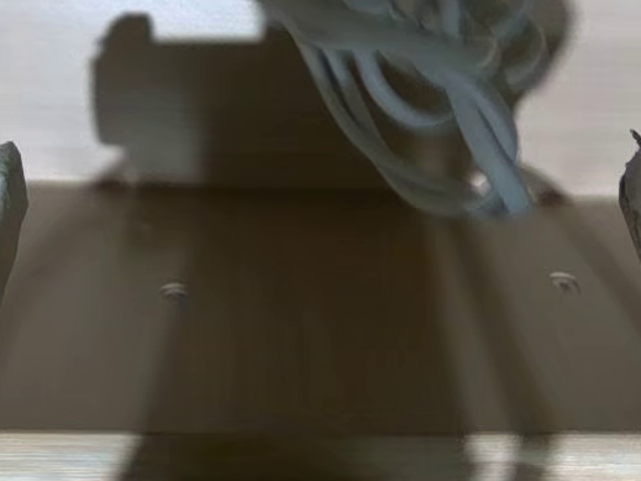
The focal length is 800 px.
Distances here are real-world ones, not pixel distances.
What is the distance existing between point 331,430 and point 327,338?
0.031 metres

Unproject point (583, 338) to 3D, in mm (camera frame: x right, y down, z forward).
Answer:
(70, 26, 221)

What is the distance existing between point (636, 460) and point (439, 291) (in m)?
0.066

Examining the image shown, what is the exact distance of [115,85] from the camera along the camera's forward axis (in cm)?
24.2

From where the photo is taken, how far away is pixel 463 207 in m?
0.258

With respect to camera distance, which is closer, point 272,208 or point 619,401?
point 619,401

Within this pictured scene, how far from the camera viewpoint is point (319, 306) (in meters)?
0.220

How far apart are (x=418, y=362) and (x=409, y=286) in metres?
0.031

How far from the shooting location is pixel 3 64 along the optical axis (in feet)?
0.768

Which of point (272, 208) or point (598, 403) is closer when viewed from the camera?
point (598, 403)

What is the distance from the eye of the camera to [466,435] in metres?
0.190

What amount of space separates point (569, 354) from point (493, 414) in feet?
0.111

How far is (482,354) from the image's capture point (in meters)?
0.212

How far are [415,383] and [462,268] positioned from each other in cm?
5.1

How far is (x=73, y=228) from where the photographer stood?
0.781 ft

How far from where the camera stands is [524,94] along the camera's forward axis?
26.1cm

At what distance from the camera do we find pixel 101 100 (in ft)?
0.798

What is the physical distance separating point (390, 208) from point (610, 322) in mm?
75

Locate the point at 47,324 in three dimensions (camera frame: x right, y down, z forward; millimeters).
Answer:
(-71, 21, 201)

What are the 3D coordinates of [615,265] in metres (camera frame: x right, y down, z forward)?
(0.090, 0.007, 0.251)
